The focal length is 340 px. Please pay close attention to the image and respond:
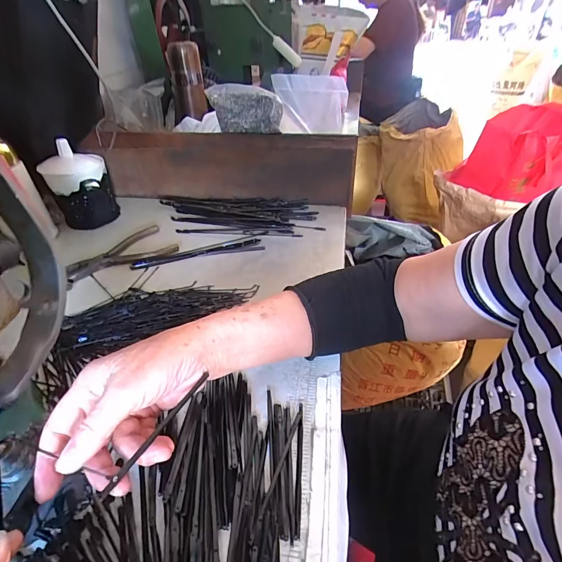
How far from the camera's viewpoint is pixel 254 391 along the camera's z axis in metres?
0.318

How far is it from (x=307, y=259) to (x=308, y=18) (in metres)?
1.005

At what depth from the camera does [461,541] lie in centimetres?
22.6

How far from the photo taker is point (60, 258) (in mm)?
531

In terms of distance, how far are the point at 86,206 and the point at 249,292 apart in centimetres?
31.0

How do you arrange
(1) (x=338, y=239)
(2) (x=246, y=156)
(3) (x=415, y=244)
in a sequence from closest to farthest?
1. (1) (x=338, y=239)
2. (2) (x=246, y=156)
3. (3) (x=415, y=244)

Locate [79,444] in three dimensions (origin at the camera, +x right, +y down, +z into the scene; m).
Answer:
(-0.127, 0.103, 0.216)

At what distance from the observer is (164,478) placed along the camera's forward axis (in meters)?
0.252

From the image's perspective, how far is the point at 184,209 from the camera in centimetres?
59.3

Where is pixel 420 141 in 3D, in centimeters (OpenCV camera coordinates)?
(54.7, -54.7, 134.3)

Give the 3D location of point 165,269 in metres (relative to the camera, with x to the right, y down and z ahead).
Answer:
(-0.160, -0.016, 0.475)

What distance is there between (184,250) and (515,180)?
33.74 inches

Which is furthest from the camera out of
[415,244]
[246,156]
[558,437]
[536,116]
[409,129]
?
[409,129]

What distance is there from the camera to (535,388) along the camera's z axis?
0.212m

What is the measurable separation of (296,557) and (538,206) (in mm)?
281

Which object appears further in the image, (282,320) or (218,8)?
(218,8)

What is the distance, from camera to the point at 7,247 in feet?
0.702

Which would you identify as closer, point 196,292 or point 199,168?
point 196,292

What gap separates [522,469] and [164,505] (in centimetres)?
23.3

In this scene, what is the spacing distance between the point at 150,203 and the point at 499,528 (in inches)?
25.15

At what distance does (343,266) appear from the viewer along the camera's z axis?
48.9cm

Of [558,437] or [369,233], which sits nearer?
[558,437]

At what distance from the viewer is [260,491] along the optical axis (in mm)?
250
